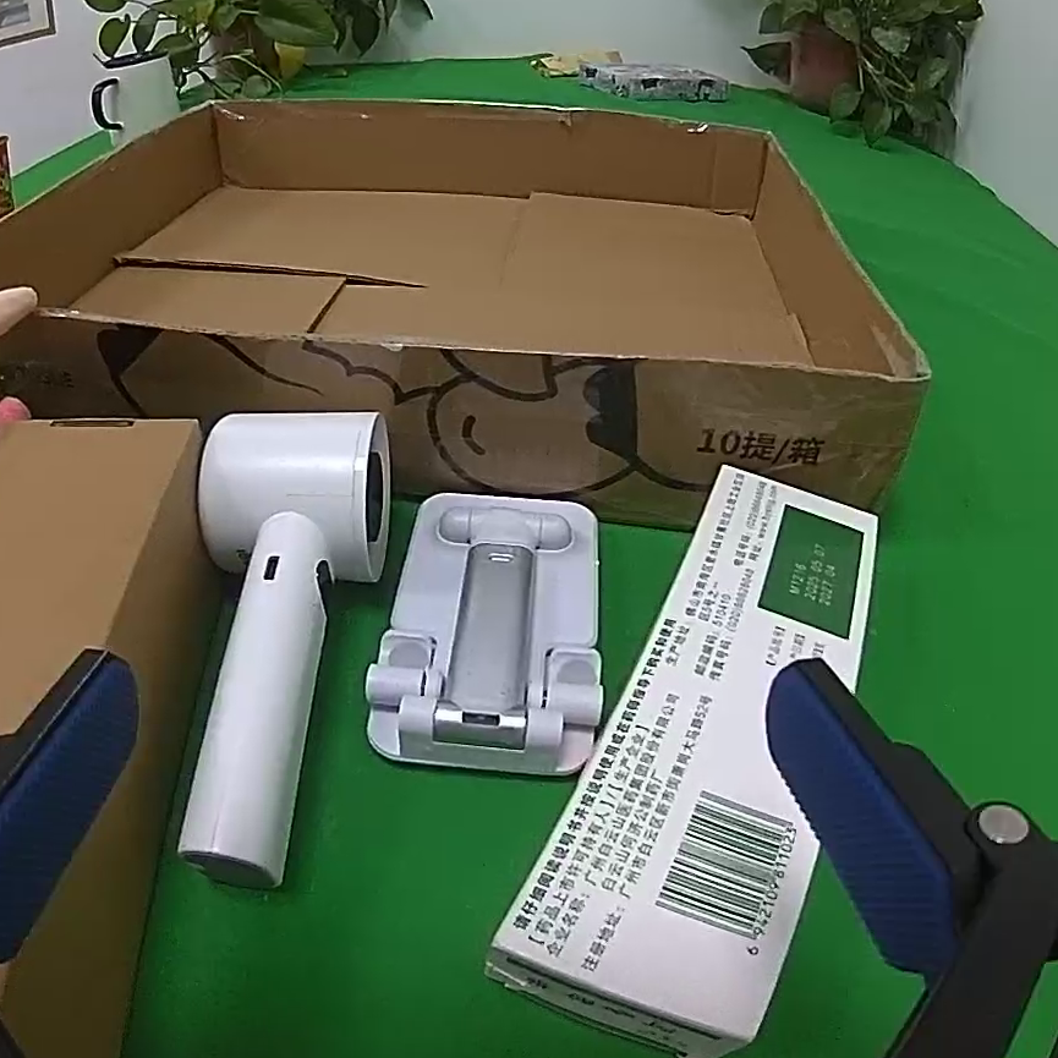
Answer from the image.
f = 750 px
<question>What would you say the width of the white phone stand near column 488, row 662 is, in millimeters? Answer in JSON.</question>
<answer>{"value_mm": 62}</answer>
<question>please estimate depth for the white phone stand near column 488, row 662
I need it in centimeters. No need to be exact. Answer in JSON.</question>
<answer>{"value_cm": 20}</answer>
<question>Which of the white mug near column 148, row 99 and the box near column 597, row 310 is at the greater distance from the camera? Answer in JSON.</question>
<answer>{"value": "white mug"}</answer>
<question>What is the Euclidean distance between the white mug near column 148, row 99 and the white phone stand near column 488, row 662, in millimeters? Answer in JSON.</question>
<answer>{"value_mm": 789}</answer>
